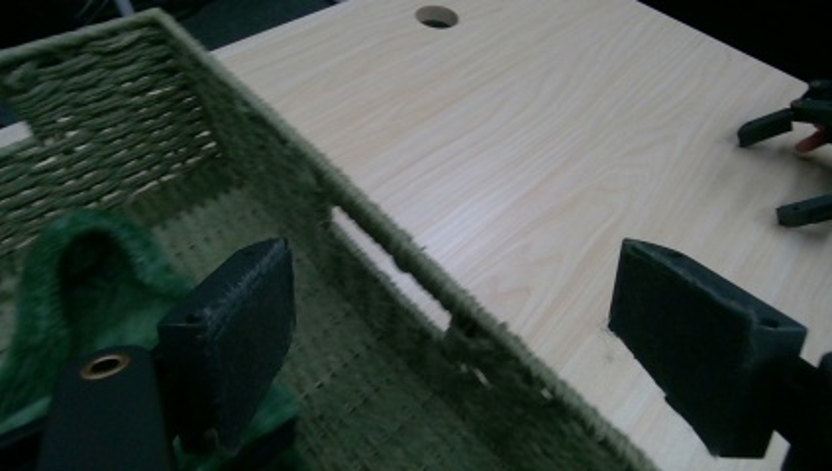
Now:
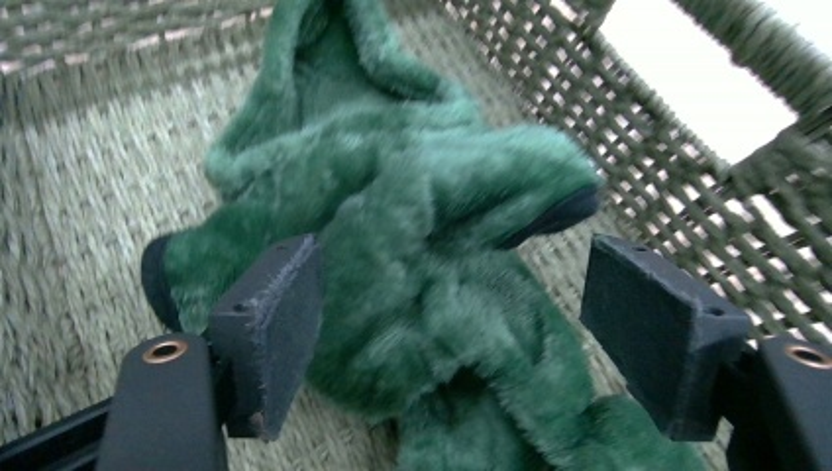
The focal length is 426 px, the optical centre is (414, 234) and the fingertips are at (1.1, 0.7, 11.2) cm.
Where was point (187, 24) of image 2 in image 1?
out of view
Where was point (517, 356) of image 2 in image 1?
out of view
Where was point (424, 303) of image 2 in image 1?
out of view
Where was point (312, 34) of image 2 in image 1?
[88, 261]
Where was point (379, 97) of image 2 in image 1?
[166, 302]
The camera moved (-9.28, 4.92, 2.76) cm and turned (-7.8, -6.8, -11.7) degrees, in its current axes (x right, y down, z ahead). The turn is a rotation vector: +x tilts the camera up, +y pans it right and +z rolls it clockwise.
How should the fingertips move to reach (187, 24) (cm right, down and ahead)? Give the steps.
Match in image 1: out of view, so can't triangulate
Depth ≈ 24.4 cm
Right of the camera ≈ -13.1 cm
Down from the camera ≈ -12.2 cm
From the fingertips = (right, down, depth) − fingertips = (-13.1, -12.2, 24.4) − (1.1, 0.7, 11.2) = (-14.2, -12.9, 13.2) cm
Would the fingertips close on that exact spot? no
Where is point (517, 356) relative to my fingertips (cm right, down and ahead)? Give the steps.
Match in image 1: out of view, so can't triangulate
Depth ≈ 14.9 cm
Right of the camera = (x − centre x) × depth / focal length = (517 − 414) × 14.9 / 426 = 3.6 cm
Down from the camera = (y − centre y) × depth / focal length = (356 − 234) × 14.9 / 426 = 4.3 cm
From the fingertips = (right, down, depth) − fingertips = (3.6, 4.3, 14.9) − (1.1, 0.7, 11.2) = (2.5, 3.6, 3.7) cm
Would the fingertips close on that exact spot? no
